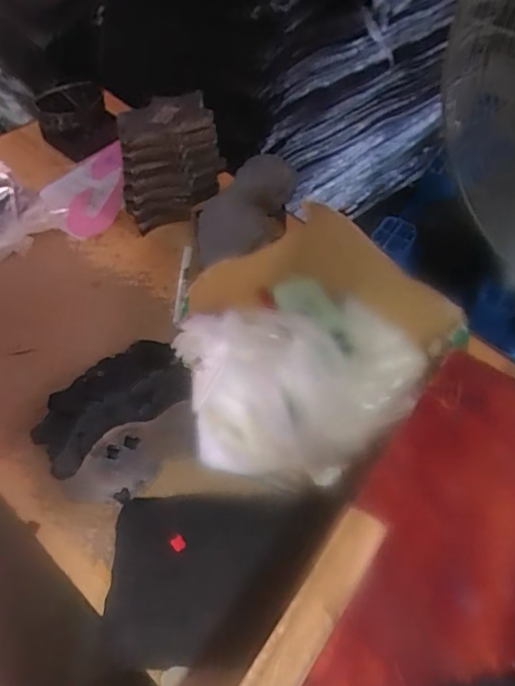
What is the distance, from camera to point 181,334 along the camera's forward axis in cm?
60.1

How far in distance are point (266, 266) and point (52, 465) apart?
393 millimetres

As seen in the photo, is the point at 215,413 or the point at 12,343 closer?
the point at 215,413

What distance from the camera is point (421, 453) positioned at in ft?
1.60

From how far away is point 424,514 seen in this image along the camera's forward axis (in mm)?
458

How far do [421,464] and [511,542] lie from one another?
9.5 centimetres

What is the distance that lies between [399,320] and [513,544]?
371 millimetres

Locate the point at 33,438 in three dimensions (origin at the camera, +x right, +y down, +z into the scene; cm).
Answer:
(-26.9, 11.4, 61.0)

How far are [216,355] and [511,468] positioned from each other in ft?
1.09

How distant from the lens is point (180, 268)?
2.594ft

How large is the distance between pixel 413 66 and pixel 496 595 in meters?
1.22

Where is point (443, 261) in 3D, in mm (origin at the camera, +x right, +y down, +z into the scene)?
(449, -197, 1224)

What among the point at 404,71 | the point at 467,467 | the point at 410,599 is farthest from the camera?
the point at 404,71

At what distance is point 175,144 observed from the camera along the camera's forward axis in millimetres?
758

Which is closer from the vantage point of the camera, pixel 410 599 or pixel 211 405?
pixel 410 599

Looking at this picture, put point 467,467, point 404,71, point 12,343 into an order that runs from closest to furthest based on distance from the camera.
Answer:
point 467,467 < point 12,343 < point 404,71

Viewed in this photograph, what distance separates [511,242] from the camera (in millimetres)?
1099

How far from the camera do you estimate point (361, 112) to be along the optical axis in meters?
1.22

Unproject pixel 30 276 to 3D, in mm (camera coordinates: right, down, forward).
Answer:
(-342, -100, 766)

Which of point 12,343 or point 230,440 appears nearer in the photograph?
point 230,440

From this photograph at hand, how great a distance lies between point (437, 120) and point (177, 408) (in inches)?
52.72

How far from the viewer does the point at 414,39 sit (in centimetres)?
110.7

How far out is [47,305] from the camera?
0.74 m
